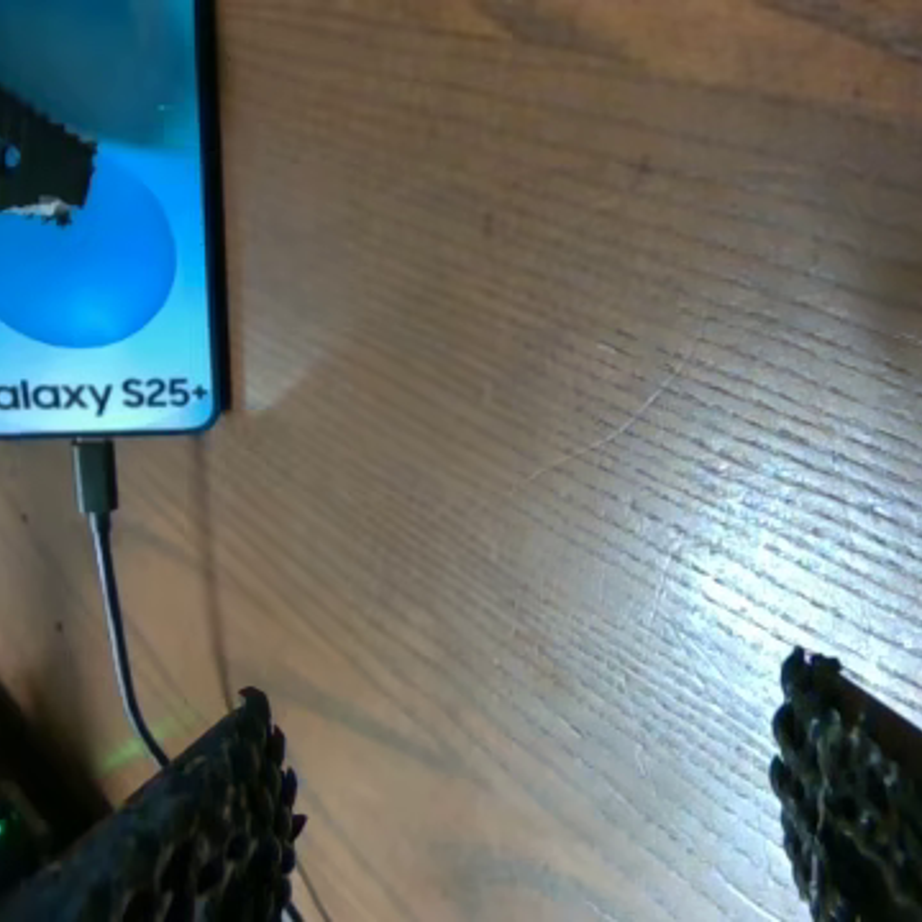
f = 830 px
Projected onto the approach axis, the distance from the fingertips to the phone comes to 15 cm.
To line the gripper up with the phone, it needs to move 12 cm to the left.
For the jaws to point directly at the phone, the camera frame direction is up.
